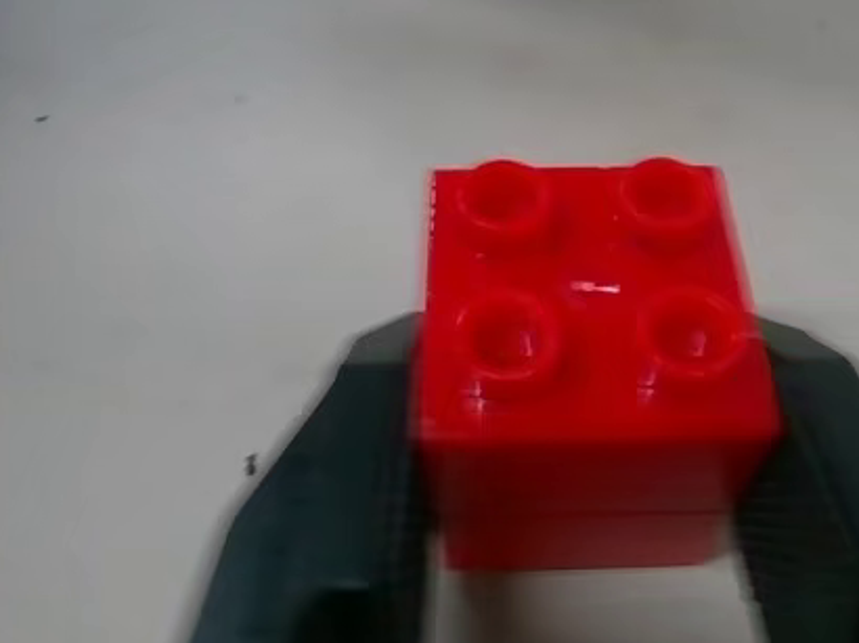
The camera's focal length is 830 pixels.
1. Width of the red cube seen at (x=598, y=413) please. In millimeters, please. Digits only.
31
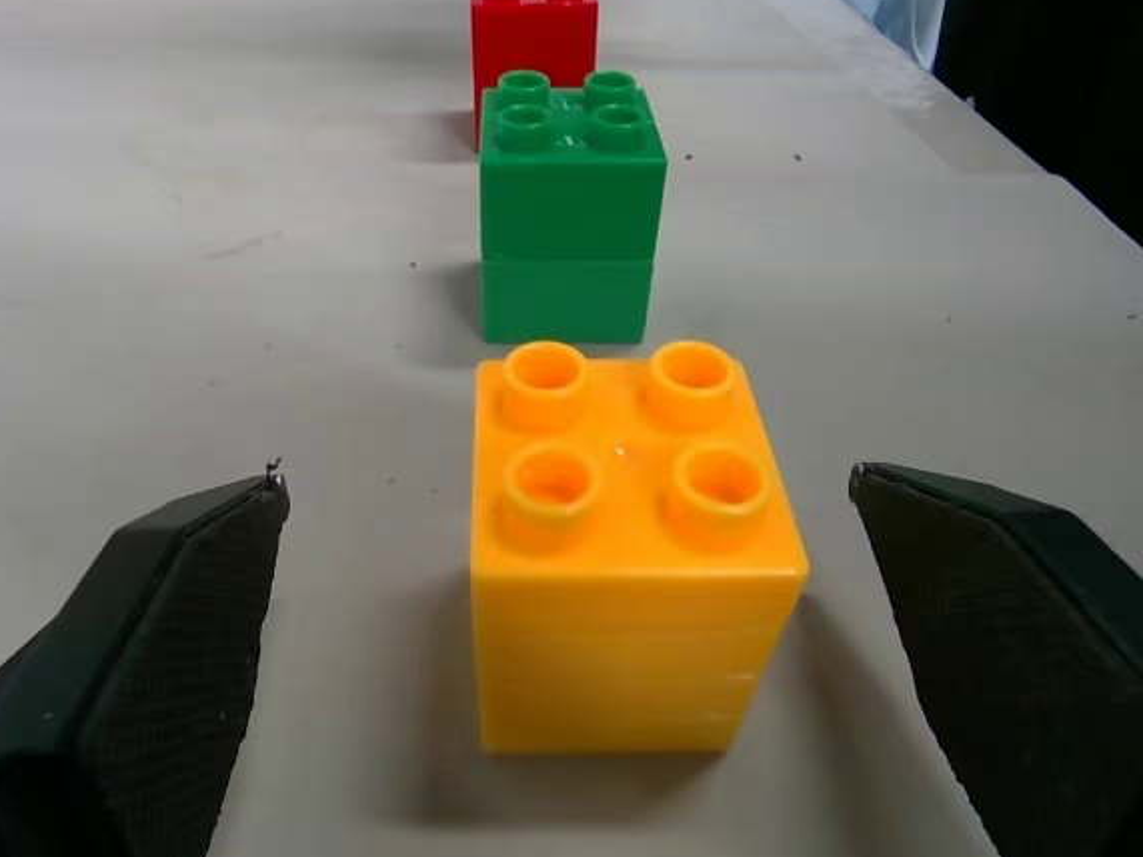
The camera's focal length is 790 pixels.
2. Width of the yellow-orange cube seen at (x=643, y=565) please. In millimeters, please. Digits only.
31
